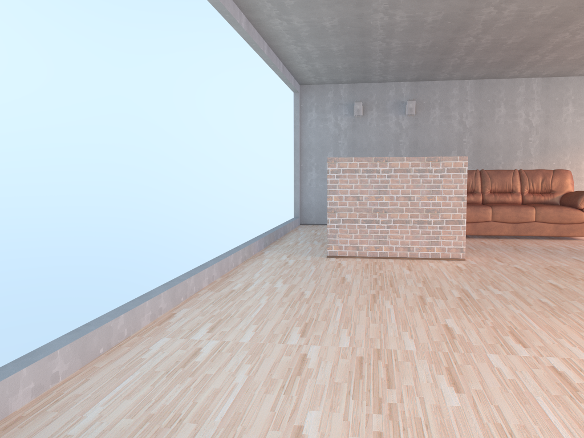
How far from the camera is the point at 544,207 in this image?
6.81 meters

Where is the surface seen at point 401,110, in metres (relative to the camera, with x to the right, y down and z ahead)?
(1.87, -1.85, 8.67)

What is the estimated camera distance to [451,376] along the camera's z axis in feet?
7.09

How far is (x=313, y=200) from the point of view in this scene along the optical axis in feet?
29.6

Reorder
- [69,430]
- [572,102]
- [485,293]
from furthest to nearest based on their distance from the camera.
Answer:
[572,102], [485,293], [69,430]

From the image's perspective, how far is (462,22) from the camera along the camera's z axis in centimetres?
532

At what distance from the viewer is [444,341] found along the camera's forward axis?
2617mm

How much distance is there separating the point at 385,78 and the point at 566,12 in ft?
11.6

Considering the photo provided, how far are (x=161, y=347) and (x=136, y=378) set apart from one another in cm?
40

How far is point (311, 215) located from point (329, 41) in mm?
3637

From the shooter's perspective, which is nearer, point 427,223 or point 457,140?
point 427,223

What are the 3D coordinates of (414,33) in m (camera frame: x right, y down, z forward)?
(1.39, -2.10, 5.74)

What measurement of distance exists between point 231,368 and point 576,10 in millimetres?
4883

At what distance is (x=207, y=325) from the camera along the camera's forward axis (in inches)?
115

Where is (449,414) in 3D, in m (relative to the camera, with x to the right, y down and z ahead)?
(0.56, 0.70, 1.81)

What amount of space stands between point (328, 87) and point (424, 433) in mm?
7757

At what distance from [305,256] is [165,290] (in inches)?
95.3

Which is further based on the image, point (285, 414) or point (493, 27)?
point (493, 27)

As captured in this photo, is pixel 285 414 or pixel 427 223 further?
pixel 427 223

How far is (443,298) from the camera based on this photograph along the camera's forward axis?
3551mm

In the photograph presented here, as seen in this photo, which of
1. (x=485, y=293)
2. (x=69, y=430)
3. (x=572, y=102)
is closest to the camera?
(x=69, y=430)

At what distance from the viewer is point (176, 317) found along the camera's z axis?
3.09 m

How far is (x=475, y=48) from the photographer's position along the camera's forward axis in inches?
252
